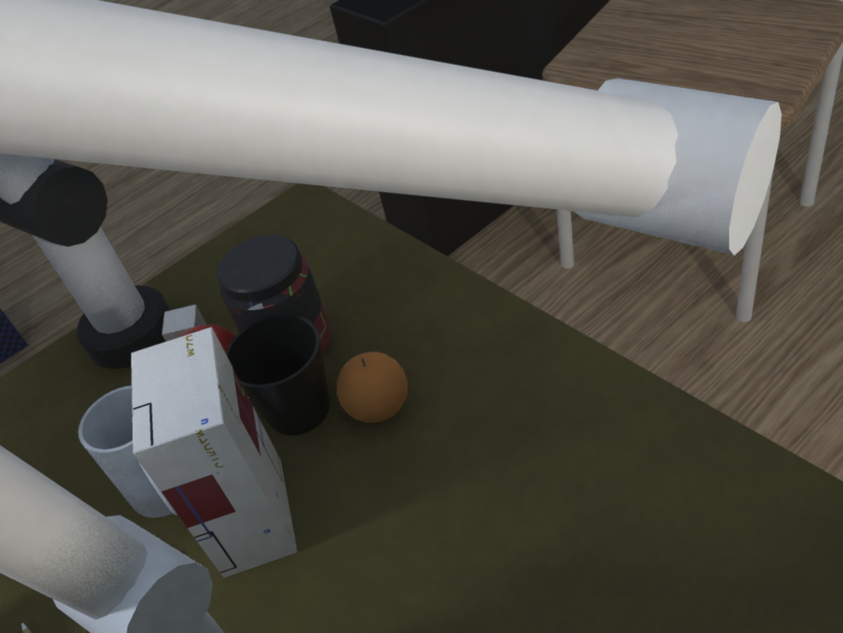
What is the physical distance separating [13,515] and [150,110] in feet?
0.678

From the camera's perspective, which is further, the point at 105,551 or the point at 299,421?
the point at 299,421

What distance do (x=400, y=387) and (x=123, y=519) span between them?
0.288m

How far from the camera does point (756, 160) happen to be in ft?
0.964

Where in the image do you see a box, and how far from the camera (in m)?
[210, 452], 0.542 m

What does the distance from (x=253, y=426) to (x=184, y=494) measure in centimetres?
8.7

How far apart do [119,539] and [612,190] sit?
0.288 m

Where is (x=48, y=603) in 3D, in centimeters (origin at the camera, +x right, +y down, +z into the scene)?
(-29.7, 22.8, 65.3)

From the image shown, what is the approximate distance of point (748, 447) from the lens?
2.095 feet

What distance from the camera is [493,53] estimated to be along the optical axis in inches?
65.83

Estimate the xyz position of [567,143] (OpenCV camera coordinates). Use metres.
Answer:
(0.048, -0.057, 0.270)

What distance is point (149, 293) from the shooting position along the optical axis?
85.1cm

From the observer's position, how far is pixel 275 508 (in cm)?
61.1

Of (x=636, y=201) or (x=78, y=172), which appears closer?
(x=636, y=201)

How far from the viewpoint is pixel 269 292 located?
71.2 cm

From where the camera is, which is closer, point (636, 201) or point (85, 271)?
point (636, 201)

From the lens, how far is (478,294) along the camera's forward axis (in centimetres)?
81.3

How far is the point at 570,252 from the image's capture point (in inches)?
68.52
